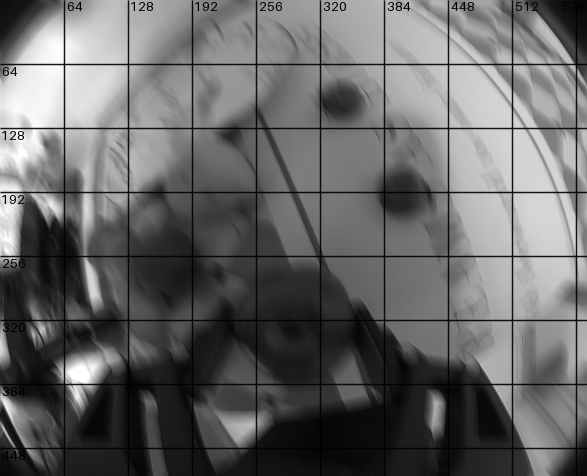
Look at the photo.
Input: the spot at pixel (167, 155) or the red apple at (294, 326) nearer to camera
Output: The red apple at (294, 326).
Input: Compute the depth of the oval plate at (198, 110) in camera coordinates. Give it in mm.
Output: ~187 millimeters.
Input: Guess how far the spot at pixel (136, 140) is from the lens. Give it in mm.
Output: ~223 millimeters.
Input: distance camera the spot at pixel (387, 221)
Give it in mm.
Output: ~139 millimeters.
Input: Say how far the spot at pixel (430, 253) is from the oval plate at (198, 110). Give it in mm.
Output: ~245 millimeters.
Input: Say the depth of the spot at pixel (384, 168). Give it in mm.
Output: ~139 millimeters.
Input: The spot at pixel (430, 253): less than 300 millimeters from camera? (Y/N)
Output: Y.
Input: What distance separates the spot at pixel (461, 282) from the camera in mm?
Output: ~120 millimeters.
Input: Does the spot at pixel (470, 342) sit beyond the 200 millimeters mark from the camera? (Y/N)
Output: N.
